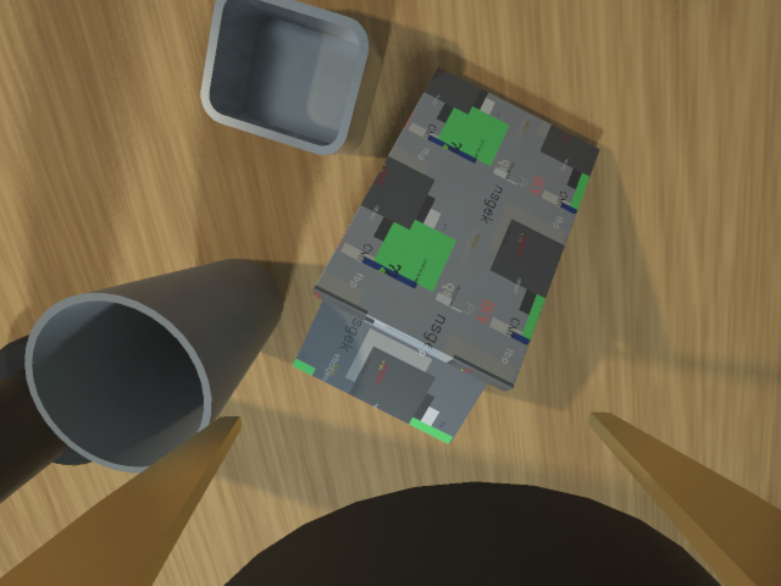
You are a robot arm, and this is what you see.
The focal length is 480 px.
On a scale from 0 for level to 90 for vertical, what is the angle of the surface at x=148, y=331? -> 84 degrees
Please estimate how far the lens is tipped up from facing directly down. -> 18 degrees
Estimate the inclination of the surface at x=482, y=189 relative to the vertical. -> 52 degrees
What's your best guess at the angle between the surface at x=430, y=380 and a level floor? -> 0 degrees
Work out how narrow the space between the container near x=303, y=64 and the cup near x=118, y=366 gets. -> 68 mm
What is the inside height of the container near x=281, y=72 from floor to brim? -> 36 mm
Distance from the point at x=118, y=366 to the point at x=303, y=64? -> 170 mm
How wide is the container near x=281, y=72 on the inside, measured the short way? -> 48 mm
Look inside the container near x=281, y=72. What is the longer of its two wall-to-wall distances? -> 60 mm
